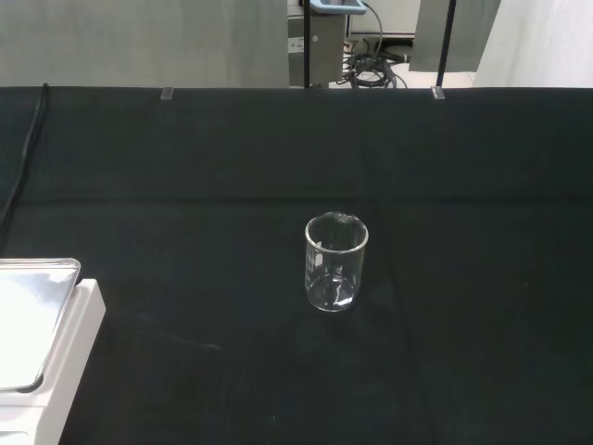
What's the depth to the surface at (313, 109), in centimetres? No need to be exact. 101 cm
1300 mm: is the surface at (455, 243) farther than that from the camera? no
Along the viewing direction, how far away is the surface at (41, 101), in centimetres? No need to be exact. 102 cm
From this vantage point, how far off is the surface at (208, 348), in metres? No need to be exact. 0.62 m
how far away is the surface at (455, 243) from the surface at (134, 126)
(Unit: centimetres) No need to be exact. 56 cm
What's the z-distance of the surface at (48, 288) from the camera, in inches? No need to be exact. 23 in
